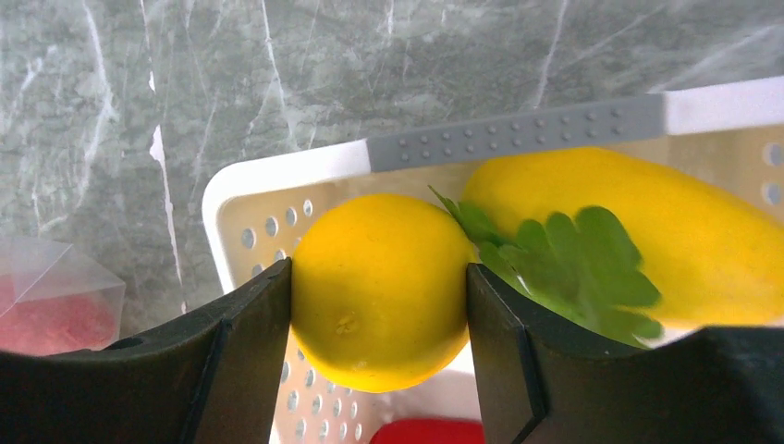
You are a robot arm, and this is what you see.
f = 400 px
> To grasp the yellow round toy fruit at (382,256), what opening width is needed (metres)? A rough figure will do. Digits only.
0.06
